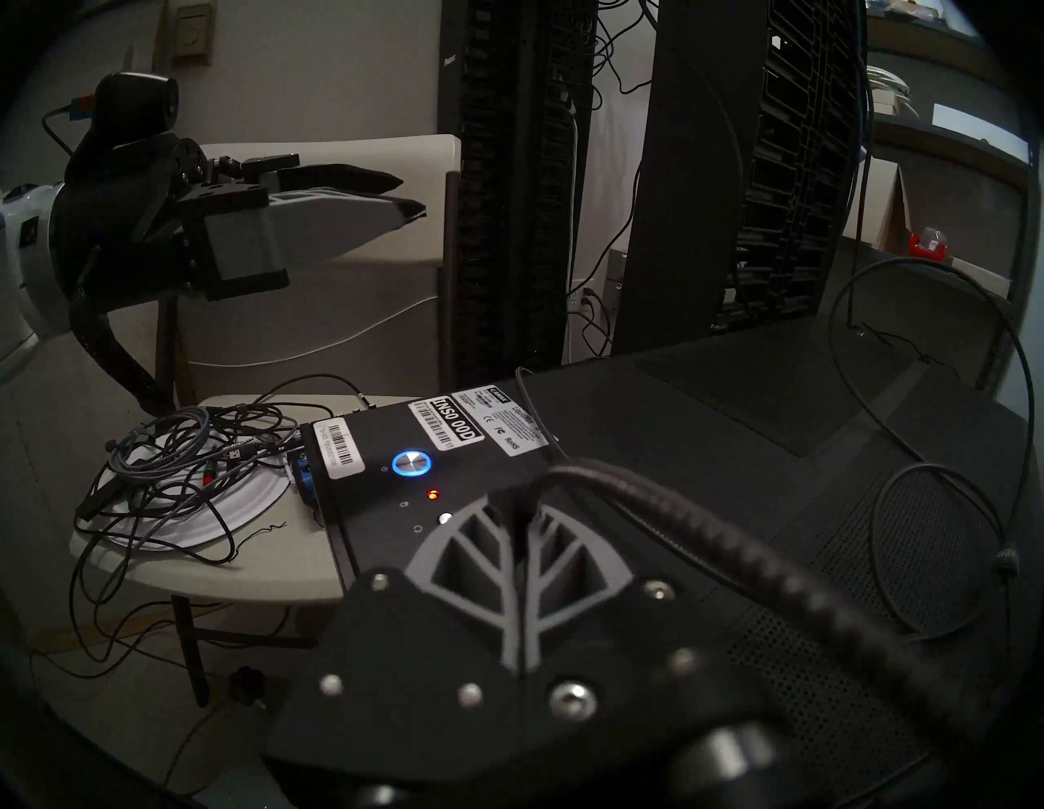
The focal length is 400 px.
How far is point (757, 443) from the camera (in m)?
0.218
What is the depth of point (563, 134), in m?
0.921
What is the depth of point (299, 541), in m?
0.395
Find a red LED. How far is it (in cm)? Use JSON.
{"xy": [434, 496], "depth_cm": 16.4}
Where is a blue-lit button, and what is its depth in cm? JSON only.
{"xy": [412, 462], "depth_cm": 18.2}
